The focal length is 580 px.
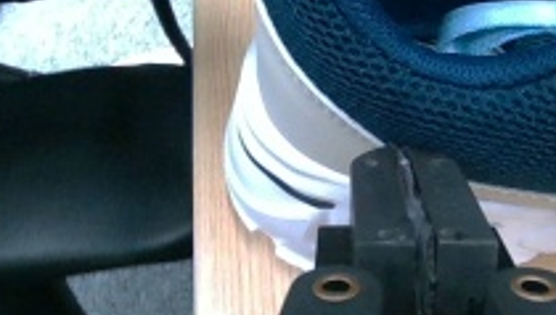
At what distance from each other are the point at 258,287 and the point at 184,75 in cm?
10.8

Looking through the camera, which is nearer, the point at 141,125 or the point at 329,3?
the point at 329,3

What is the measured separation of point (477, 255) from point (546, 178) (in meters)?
0.047

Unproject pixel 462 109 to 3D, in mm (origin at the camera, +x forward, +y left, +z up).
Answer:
(104, -35, 9)

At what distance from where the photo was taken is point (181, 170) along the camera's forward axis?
0.696ft

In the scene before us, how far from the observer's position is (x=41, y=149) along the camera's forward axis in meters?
0.235

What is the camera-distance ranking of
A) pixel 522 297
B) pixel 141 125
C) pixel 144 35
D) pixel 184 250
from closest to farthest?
pixel 522 297, pixel 184 250, pixel 141 125, pixel 144 35

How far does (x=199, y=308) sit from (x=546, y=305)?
11.4 cm

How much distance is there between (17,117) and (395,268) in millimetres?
214

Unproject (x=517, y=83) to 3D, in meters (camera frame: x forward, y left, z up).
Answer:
(0.097, -0.042, 0.013)

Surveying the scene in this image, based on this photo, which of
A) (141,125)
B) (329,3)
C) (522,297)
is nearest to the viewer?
(522,297)

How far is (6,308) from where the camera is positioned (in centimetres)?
33.3

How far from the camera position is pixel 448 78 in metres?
0.103

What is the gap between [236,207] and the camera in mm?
171

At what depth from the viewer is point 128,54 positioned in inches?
45.52

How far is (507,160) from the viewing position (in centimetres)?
10.9

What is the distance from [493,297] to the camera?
0.066 metres

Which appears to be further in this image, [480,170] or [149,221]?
[149,221]

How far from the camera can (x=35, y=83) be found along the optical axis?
258 mm

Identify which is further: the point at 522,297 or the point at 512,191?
the point at 512,191

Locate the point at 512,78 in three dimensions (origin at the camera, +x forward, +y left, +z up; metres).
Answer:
(0.098, -0.042, 0.014)

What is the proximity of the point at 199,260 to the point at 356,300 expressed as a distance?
10.9 cm

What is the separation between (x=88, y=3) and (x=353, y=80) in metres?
1.251
